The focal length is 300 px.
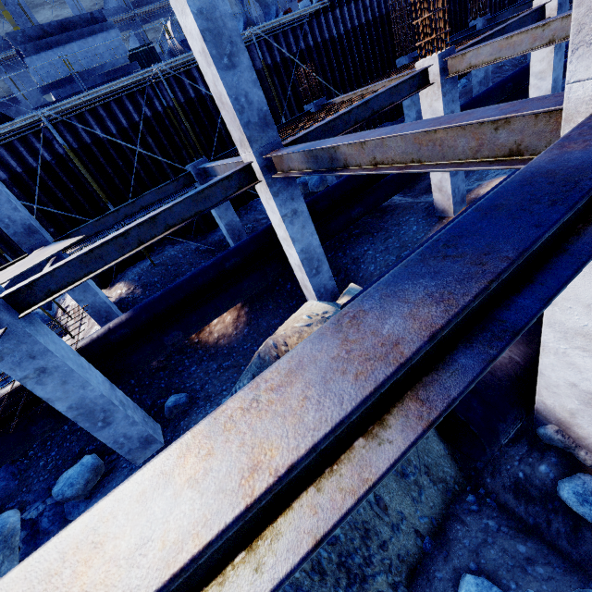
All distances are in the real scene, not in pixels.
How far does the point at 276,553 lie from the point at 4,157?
582 inches

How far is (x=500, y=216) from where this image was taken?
1.15 meters

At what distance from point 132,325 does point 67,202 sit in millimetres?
7656

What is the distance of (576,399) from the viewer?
2.76 metres

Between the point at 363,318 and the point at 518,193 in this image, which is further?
the point at 518,193

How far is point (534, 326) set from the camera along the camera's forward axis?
11.9ft

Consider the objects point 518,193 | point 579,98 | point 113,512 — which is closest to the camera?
point 113,512

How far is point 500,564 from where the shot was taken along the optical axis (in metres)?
2.99

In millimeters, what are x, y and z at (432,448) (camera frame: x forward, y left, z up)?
(3578, -1649, -1839)

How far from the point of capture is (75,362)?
4.99 meters

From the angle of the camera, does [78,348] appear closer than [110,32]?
Yes

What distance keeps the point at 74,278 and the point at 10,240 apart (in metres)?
17.9

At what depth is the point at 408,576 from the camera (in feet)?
10.4

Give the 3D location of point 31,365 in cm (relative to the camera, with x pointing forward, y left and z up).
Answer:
(448, 399, -106)

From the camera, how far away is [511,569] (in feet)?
9.63

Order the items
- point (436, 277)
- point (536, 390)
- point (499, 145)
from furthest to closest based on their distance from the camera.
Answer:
1. point (536, 390)
2. point (499, 145)
3. point (436, 277)

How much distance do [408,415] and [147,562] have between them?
84 cm

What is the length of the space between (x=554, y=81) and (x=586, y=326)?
1119 centimetres

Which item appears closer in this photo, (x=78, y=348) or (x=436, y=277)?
(x=436, y=277)

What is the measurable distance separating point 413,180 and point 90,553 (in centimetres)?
1147

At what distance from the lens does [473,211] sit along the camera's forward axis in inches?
49.3

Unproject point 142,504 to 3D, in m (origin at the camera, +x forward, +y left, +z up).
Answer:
(0.76, 0.39, -0.53)

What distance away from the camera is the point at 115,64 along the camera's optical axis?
13.3m
